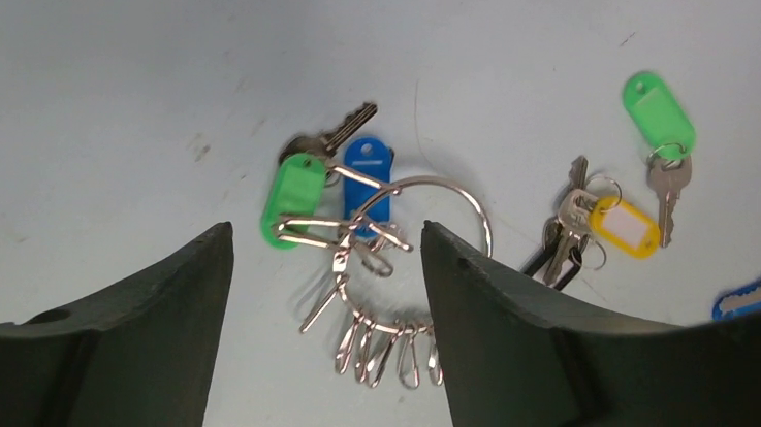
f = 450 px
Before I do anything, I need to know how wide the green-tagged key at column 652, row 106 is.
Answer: 2.4 centimeters
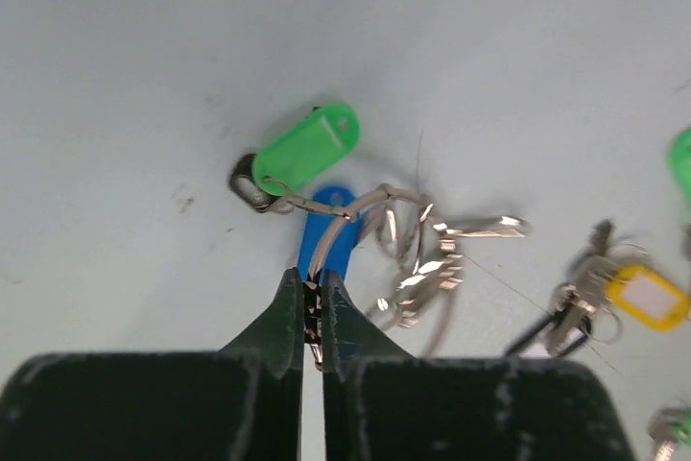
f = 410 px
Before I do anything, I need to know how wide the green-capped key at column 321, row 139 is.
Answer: 2.1 centimeters
